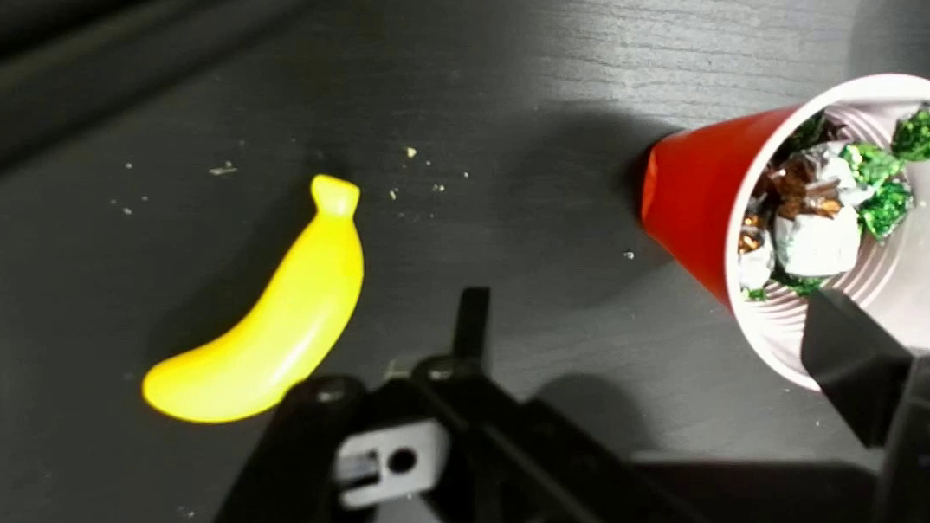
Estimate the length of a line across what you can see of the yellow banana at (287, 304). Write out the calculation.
Actual size ~ 8.6 cm
Edge pixels: (187, 422), (355, 226)
Size in the image = sqrt((355 - 187)**2 + (422 - 226)**2) = 258 px
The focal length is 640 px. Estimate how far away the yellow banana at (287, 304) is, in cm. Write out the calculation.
Distance from the camera = focal length * actual size / size in the image = 640 * 8.6 / 258 = 21.3 cm
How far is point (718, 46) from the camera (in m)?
0.243
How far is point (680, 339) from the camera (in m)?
0.265
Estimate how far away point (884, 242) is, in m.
0.189
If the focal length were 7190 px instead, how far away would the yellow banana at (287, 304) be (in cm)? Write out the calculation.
Distance from the camera = focal length * actual size / size in the image = 7190 * 8.6 / 258 = 239.7 cm
